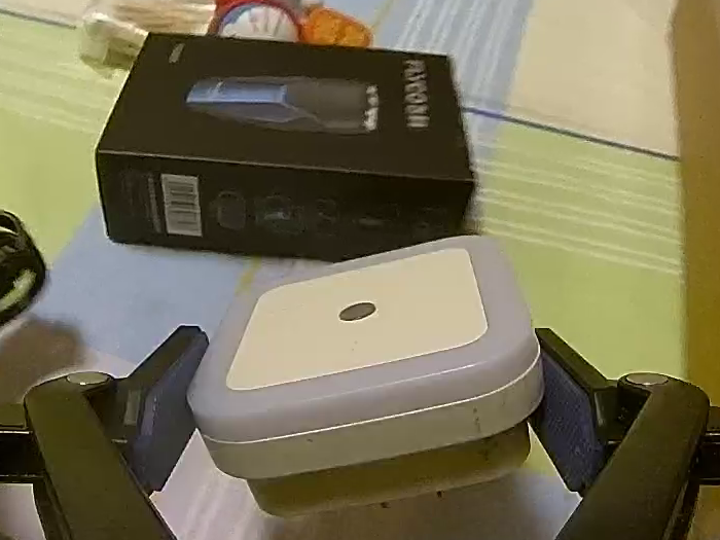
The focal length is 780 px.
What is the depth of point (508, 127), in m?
0.341
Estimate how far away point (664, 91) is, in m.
0.374
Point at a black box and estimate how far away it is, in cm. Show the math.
Position in the image: (238, 146)
Opposite edges: (101, 134), (470, 165)
Size in the image = √((470 - 101)² + (165 - 134)²) = 370 px
True size ≈ 12.5 cm
Distance from the camera = focal length · true size / size in the image = 780 · 12.5 / 370 = 26.4 cm
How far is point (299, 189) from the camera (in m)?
0.253
